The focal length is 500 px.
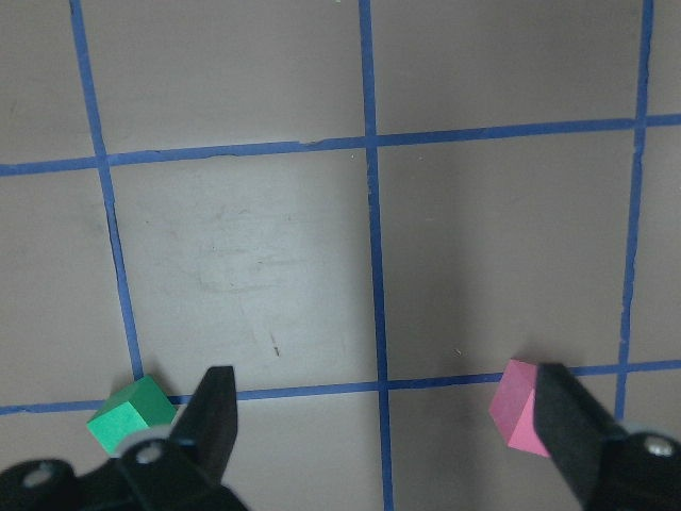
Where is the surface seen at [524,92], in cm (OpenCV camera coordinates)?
(15.2, -14.0, 43.1)

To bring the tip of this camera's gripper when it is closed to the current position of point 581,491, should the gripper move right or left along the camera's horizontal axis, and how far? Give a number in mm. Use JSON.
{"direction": "right", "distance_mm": 42}

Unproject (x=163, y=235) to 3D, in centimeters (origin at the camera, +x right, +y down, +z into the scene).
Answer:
(-17.0, -1.7, 45.5)

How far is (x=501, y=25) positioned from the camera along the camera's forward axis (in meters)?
0.418

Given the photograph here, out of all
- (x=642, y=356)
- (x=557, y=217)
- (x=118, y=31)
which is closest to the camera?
(x=118, y=31)

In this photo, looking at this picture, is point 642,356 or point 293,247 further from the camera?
point 642,356

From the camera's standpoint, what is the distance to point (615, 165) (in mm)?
447

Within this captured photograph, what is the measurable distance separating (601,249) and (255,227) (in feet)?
1.057

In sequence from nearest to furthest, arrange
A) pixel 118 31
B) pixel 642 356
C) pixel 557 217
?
pixel 118 31 < pixel 557 217 < pixel 642 356

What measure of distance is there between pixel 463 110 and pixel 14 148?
39.4 cm

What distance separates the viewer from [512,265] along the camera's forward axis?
1.533 feet

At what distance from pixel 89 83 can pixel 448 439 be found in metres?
0.473

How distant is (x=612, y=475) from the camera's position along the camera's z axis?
9.2 centimetres

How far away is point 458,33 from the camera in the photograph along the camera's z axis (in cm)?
41.9

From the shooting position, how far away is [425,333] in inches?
18.97

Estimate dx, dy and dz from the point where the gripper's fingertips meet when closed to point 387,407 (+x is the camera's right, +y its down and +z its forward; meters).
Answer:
(0.028, 0.115, 0.341)

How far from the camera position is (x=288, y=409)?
1.636ft

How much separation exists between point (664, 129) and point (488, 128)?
15.7cm

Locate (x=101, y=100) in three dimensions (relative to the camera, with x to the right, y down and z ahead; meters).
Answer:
(-0.212, -0.132, 0.426)

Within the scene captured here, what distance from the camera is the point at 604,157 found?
445 millimetres

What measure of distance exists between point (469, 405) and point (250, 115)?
349mm

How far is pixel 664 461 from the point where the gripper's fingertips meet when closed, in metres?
0.082

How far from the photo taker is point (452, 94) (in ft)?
1.412

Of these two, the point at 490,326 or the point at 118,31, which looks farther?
the point at 490,326

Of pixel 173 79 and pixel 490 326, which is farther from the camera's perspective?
pixel 490 326

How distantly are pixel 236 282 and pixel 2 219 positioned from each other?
217 millimetres

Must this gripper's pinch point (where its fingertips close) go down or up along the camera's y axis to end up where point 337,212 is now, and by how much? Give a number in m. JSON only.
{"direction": "up", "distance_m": 0.077}
